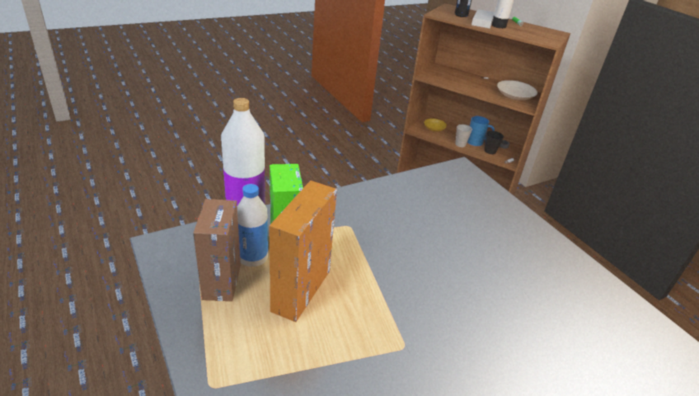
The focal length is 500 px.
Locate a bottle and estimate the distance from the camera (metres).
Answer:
(252,228), 1.010 metres

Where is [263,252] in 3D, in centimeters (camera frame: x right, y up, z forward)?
(-18.3, -11.4, 106.4)

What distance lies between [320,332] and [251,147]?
394 millimetres

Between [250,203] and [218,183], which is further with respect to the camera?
[218,183]

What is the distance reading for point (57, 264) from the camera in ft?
7.515

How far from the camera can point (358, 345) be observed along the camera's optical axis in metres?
0.934

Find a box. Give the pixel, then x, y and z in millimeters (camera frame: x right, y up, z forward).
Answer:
[218,249], at (-238, -93, 907)

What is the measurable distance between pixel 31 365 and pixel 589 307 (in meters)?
1.922

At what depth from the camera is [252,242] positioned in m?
1.032

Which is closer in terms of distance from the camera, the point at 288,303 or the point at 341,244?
the point at 288,303

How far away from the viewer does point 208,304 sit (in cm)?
97.9

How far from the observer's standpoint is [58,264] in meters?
2.291

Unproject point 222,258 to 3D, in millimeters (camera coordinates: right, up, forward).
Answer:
(-233, -111, 921)

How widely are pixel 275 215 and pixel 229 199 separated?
0.129 metres

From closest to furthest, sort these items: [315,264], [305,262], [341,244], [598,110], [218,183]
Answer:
1. [305,262]
2. [315,264]
3. [341,244]
4. [598,110]
5. [218,183]

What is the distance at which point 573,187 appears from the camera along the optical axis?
2.729 metres

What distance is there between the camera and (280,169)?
1.081 meters

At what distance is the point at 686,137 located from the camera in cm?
215.6

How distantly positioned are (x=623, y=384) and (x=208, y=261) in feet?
2.598
